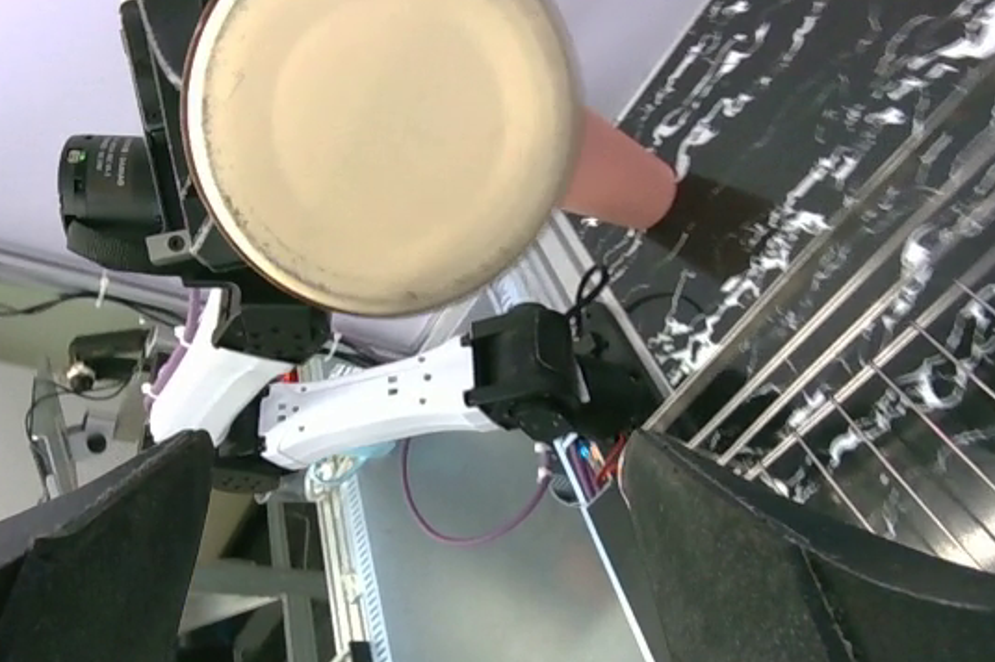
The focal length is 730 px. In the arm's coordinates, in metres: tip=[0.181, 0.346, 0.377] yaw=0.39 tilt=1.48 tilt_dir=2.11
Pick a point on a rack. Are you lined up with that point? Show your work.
Rack: pixel (919, 325)
Where the gripper would land if lowered vertically: right of the picture
Offset right in the picture ≈ -0.023 m
Offset up in the picture ≈ 0.162 m
Picture right, in the arm's axes = (cos(yaw), sin(yaw)) = (cos(0.39), sin(0.39)) = (0.925, 0.380)
Picture up, in the arm's axes = (-sin(yaw), cos(yaw)) = (-0.380, 0.925)
Move = offset right · picture right + offset up · picture up = -0.023 · (0.925, 0.380) + 0.162 · (-0.380, 0.925) = (-0.083, 0.141) m
Target = tip + move = (0.181, 0.346) + (-0.083, 0.141) = (0.098, 0.487) m
Length of the move = √((-0.083)² + 0.141²) = 0.164 m
Lined up (within 0.02 m)? 0.164 ≥ 0.02, so no
